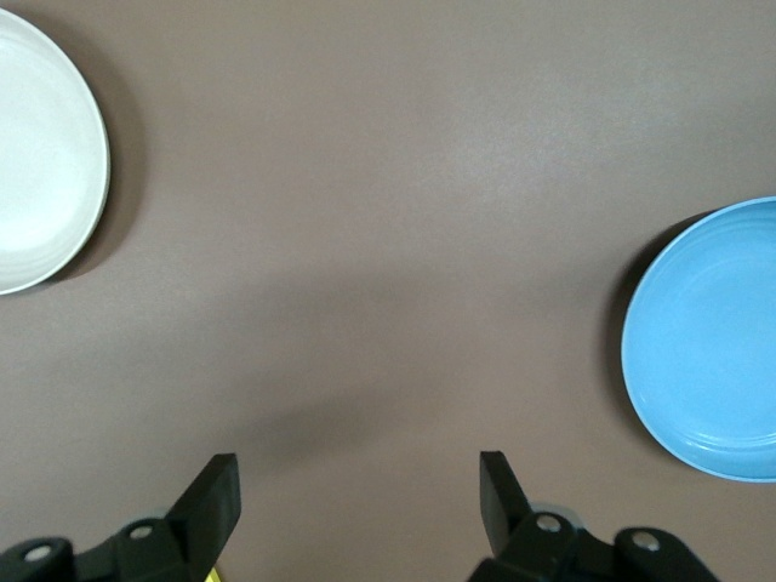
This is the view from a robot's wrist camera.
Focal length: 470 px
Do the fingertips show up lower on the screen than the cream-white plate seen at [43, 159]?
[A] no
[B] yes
B
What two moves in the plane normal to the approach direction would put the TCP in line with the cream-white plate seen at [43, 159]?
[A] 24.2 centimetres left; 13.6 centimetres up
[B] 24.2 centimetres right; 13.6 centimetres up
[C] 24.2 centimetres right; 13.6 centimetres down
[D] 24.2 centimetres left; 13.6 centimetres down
A
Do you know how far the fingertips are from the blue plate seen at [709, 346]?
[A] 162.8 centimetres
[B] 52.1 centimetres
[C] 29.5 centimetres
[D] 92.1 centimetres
C
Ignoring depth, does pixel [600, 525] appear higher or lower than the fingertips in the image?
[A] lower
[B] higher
A
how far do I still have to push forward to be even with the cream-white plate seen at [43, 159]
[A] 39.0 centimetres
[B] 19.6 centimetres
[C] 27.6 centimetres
B
